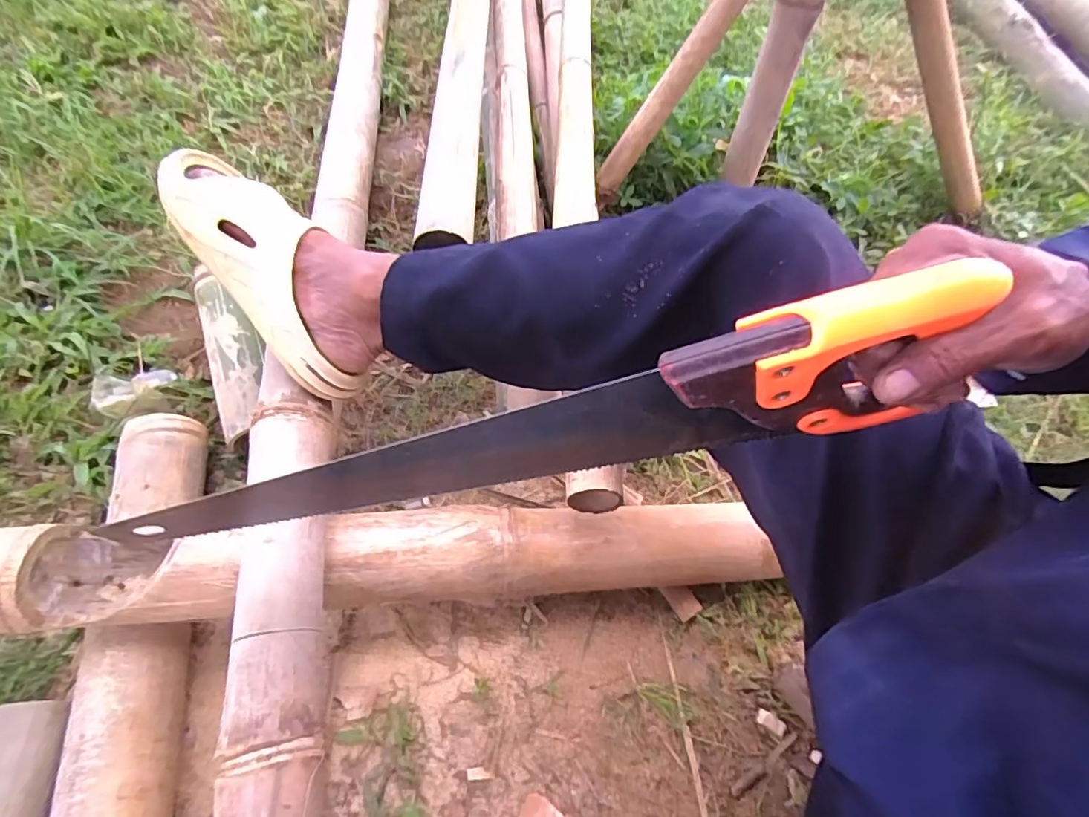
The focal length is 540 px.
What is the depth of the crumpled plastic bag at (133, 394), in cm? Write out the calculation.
Edge pixels: (90, 389), (176, 380)
Real size ≈ 11.1 cm
Apparent size = √((176 − 90)² + (389 − 380)²) = 86 px
Distance = focal length × real size ÷ apparent size = 540 × 11.1 ÷ 86 = 69.7 cm
